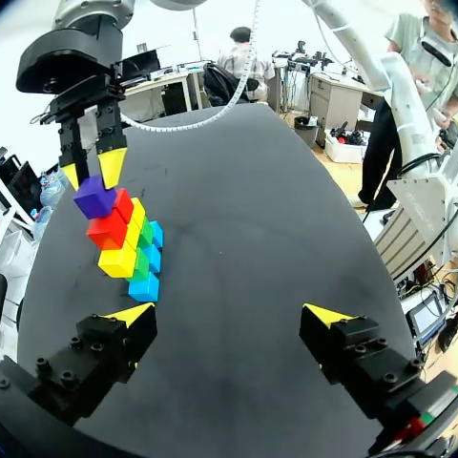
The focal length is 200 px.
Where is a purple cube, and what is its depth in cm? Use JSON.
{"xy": [94, 200], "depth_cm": 15.4}
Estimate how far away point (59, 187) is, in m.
1.236
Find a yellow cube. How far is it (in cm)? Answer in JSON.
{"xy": [117, 262], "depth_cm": 18.0}
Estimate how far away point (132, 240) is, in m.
0.209
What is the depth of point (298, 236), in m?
0.284
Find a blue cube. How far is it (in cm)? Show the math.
Position in the image: (152, 252)
Endpoints: (149, 246), (159, 272)
Size in the image = √((159 - 149)² + (272 - 246)²) = 28 px
True size ≈ 3.8 cm
Distance = focal length · true size / size in the image = 200 · 3.8 / 28 = 27.1 cm
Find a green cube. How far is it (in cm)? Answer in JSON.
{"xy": [140, 271], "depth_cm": 21.6}
